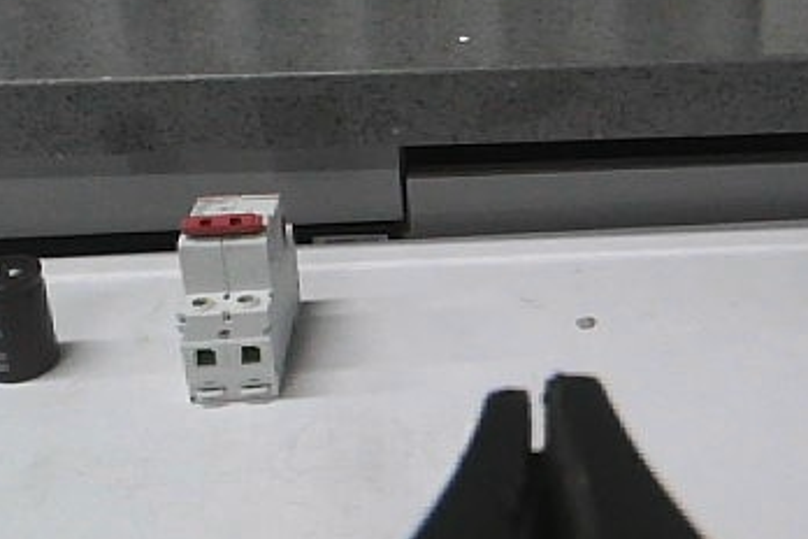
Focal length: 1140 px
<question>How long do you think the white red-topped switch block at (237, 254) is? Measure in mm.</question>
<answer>Best guess, 82 millimeters.</answer>
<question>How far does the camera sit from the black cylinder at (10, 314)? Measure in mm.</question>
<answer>466 millimeters or so.</answer>
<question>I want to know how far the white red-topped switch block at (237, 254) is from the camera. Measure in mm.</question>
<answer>452 millimeters.</answer>
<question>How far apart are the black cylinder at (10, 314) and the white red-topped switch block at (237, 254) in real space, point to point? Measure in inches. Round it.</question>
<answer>4 inches</answer>
